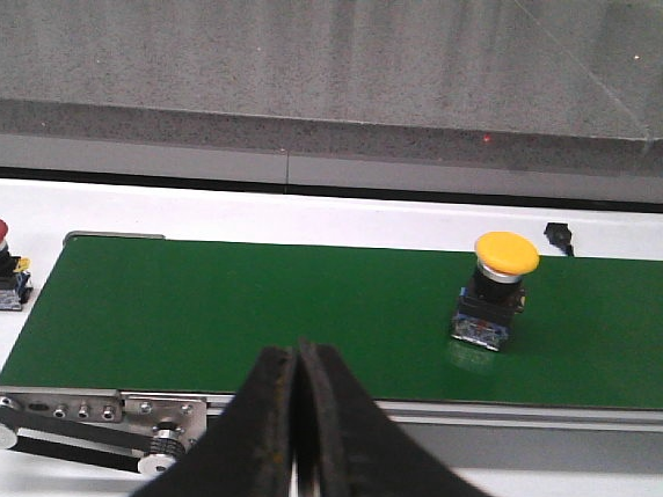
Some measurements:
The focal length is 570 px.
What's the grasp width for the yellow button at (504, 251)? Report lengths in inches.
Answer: 1.5in
